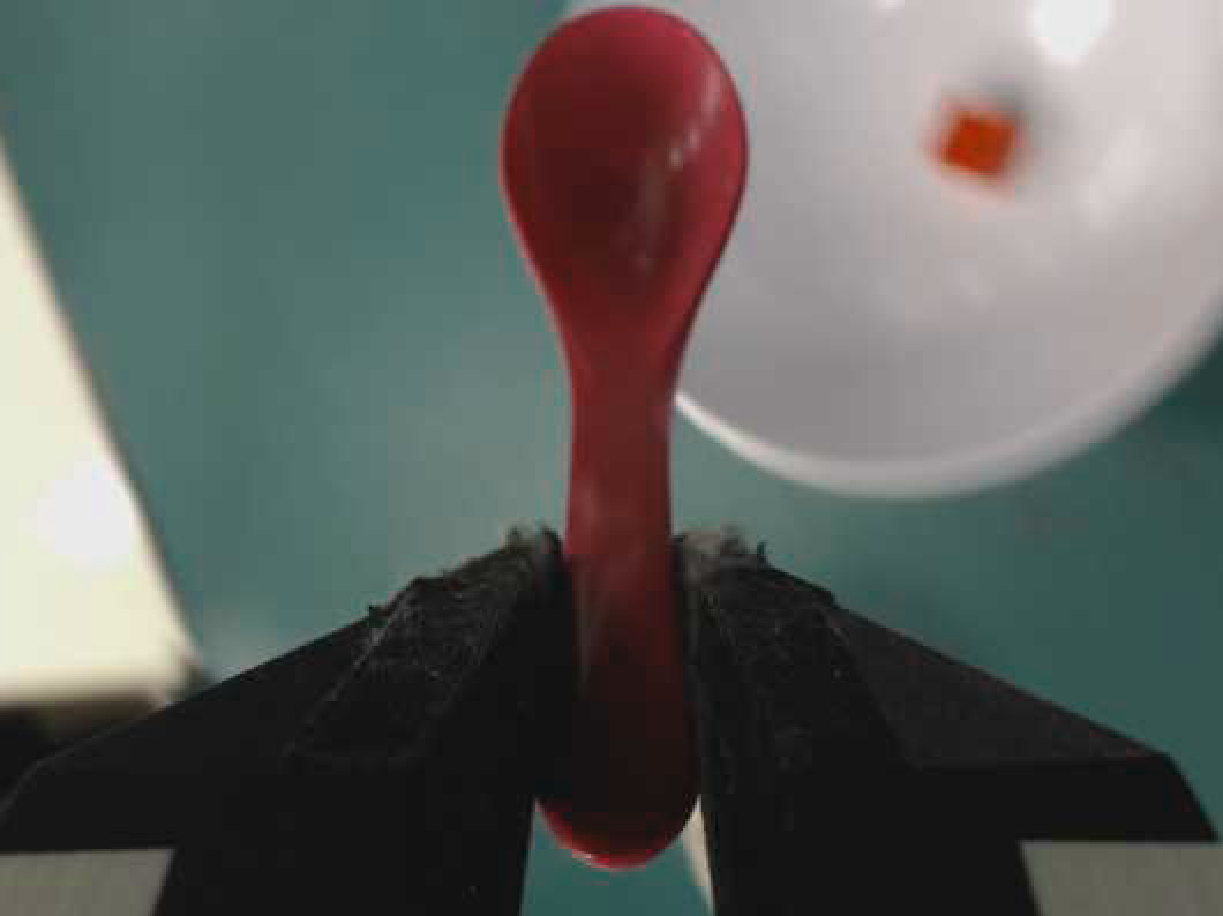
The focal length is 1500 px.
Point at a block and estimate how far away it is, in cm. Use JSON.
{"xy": [979, 139], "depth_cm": 30.5}
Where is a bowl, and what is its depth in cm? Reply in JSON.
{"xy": [1060, 321], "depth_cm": 28.9}
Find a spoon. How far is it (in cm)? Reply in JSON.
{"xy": [619, 224], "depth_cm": 16.8}
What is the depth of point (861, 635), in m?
0.115
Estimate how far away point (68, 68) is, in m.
0.545
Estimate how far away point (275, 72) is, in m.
0.475
